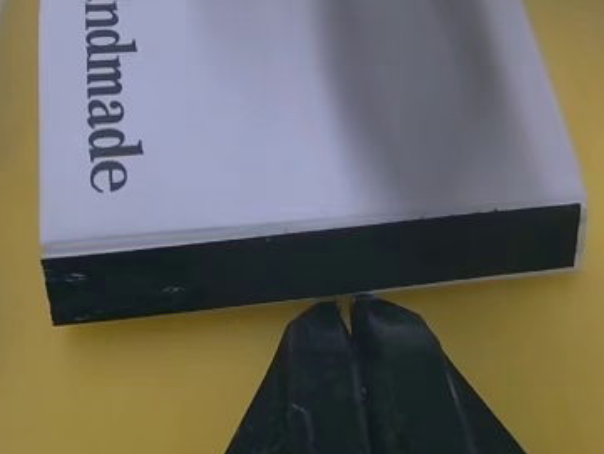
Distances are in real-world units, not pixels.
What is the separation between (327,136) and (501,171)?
2.8 cm

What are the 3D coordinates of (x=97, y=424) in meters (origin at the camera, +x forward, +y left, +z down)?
(0.095, 0.030, 0.029)

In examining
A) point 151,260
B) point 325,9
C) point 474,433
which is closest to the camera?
point 474,433

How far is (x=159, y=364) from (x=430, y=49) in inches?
2.77

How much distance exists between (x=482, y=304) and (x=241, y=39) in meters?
0.06

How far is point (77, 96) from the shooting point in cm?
10.4

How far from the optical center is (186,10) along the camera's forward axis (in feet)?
0.38

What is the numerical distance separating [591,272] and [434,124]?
0.04 m

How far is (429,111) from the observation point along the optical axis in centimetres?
10.8

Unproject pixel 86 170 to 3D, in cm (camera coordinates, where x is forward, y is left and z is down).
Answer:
(9.8, 3.3, -0.9)

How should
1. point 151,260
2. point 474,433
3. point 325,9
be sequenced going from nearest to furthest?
point 474,433 < point 151,260 < point 325,9

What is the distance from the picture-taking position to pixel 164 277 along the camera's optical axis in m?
0.10

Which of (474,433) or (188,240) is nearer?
(474,433)

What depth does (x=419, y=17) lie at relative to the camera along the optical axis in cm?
11.8

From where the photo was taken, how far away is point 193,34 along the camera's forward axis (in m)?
0.11

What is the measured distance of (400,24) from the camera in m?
0.12

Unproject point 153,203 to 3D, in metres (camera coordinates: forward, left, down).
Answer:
(0.097, 0.022, -0.004)

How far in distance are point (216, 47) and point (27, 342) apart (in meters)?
0.06

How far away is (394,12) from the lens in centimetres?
11.8

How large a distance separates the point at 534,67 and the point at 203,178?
0.06 m

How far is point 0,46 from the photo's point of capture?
0.16m
